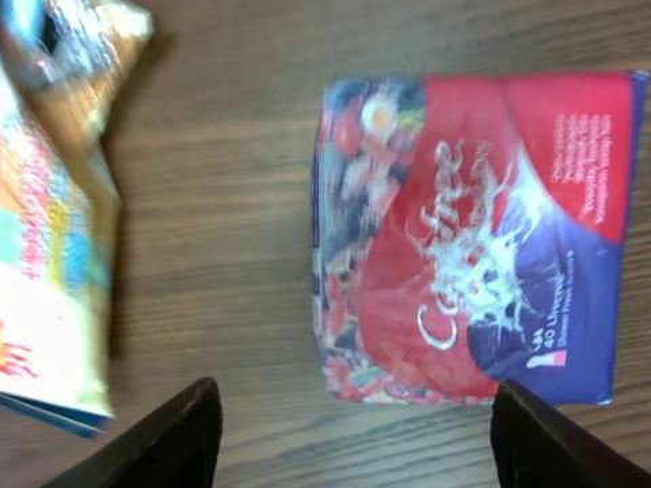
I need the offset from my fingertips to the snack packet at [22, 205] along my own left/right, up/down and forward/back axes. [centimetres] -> 13.5 centimetres to the left, 1.1 centimetres up and 9.4 centimetres forward
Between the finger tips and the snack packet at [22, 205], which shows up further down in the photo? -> the finger tips
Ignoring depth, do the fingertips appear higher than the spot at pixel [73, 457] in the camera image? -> yes
